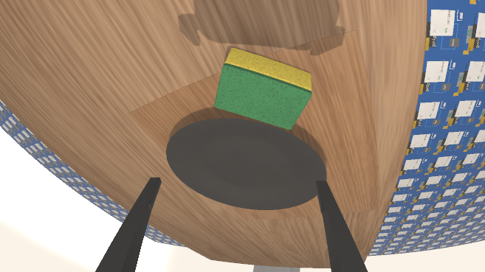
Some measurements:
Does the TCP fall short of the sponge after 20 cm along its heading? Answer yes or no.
no
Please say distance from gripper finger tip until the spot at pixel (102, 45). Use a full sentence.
The spot at pixel (102, 45) is located 25.9 cm from the end effector's fingertips.
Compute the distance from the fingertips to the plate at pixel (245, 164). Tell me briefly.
Distance from the fingertips to the plate: 25.6 cm.
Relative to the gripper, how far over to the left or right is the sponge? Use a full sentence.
The side-to-side move that centers the gripper on the sponge is 1.8 cm right.
